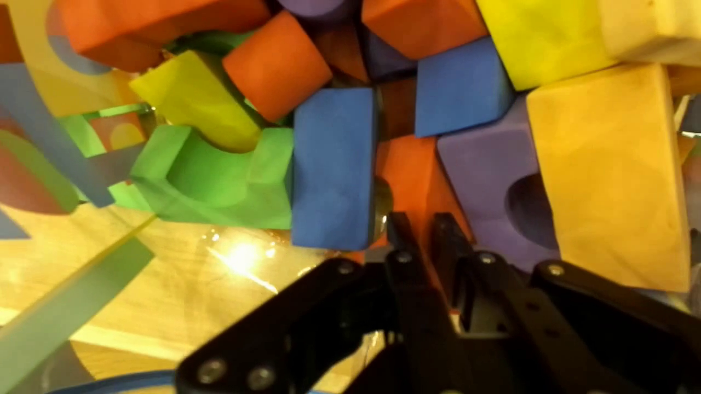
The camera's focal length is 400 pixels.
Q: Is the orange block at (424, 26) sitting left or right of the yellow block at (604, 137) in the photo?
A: left
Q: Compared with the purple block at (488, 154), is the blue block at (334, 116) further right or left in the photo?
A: left
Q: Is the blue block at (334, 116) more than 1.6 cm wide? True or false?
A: True
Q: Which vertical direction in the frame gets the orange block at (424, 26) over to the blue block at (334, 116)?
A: down
